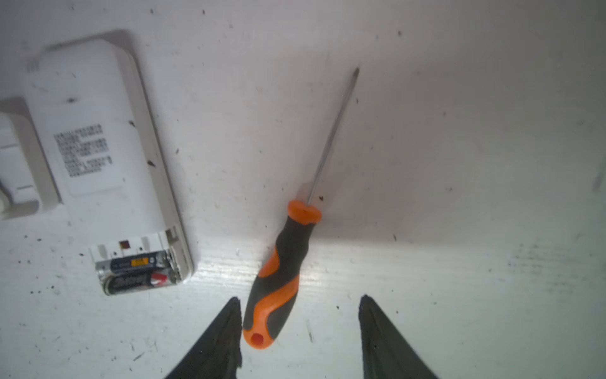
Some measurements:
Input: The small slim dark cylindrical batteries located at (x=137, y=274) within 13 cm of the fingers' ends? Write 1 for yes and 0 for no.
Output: 1
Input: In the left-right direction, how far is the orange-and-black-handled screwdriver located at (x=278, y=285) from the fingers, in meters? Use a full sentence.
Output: Measured left/right from the fingertips, the orange-and-black-handled screwdriver located at (x=278, y=285) sits 0.011 m to the left.
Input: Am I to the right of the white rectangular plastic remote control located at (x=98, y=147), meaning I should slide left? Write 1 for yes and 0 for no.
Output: 1
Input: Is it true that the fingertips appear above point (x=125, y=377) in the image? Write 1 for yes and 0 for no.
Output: 1.
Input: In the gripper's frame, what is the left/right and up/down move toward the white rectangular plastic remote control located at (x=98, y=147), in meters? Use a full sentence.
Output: Aligning the claw with the white rectangular plastic remote control located at (x=98, y=147) in the gripper's frame takes 0.100 m to the left and 0.056 m up.
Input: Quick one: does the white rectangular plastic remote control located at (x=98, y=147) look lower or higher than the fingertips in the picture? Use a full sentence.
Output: In the picture, the white rectangular plastic remote control located at (x=98, y=147) appears higher than the fingertips.
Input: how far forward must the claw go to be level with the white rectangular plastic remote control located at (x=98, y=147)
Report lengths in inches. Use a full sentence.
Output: The forward offset of the white rectangular plastic remote control located at (x=98, y=147) from the gripper's fingertips along the gripper's pointing direction is 1.6 in.
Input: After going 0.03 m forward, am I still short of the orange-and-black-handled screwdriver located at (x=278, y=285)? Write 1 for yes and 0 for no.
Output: 0
